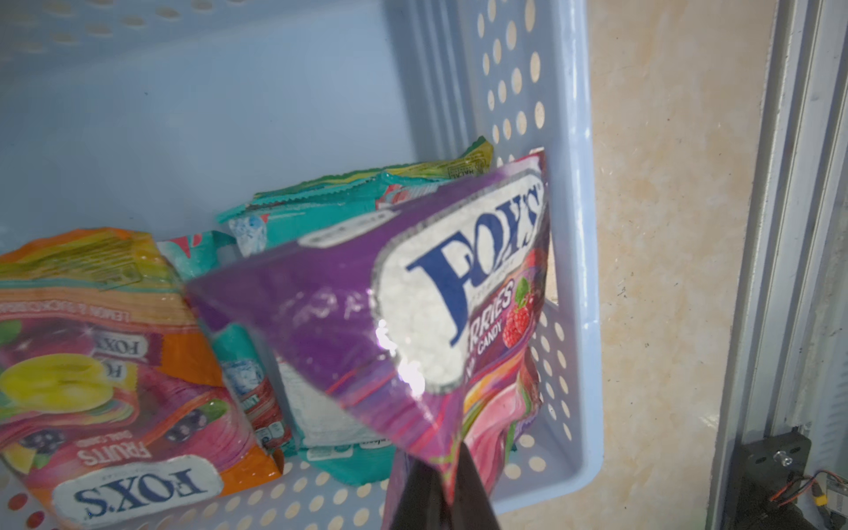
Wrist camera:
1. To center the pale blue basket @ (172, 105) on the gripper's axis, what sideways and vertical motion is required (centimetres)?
left 13.2, then up 9.4
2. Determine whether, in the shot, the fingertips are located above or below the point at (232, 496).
above
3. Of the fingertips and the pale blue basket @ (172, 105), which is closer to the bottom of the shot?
the fingertips
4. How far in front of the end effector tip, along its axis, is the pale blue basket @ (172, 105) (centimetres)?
10.8
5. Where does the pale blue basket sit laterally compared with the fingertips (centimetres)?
left 13.2
